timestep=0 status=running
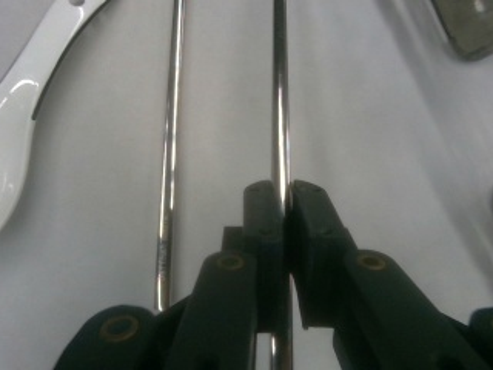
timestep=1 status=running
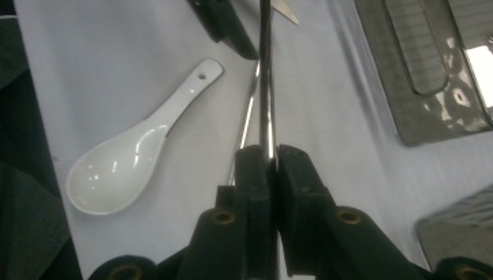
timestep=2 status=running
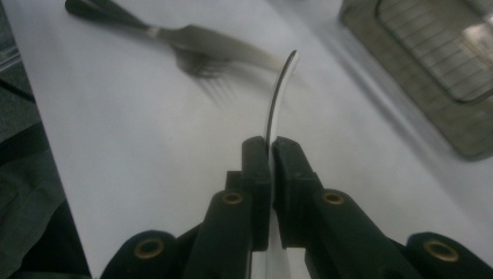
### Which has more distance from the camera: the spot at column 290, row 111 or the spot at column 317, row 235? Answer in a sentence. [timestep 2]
Looking at the spot at column 317, row 235 and the spot at column 290, row 111, the one further back is the spot at column 290, row 111.

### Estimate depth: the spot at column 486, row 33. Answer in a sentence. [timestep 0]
The spot at column 486, row 33 appears at a camera distance of 13.6 cm.

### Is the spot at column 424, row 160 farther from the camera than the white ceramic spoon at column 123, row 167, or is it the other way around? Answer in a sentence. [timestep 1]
Between the spot at column 424, row 160 and the white ceramic spoon at column 123, row 167, the greater distance from the camera belongs to the spot at column 424, row 160.

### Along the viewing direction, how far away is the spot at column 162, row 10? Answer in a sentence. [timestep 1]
From the look of it, the spot at column 162, row 10 is 22.5 cm from the camera.

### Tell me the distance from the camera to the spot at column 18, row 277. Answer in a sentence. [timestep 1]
Looking through the camera, the spot at column 18, row 277 is about 22.7 cm away.

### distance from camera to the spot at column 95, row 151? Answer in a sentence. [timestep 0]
The camera depth at the spot at column 95, row 151 is 14.3 cm.

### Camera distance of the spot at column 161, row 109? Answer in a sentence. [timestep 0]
The z-distance from the camera to the spot at column 161, row 109 is 14.6 cm.

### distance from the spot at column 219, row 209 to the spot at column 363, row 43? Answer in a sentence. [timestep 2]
The segment joining the spot at column 219, row 209 and the spot at column 363, row 43 has a length of 19.0 cm.

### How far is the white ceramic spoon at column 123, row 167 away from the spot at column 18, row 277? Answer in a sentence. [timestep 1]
The white ceramic spoon at column 123, row 167 and the spot at column 18, row 277 sit about 14.2 cm from each other.

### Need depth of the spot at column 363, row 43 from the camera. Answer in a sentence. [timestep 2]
The camera depth at the spot at column 363, row 43 is 19.8 cm.

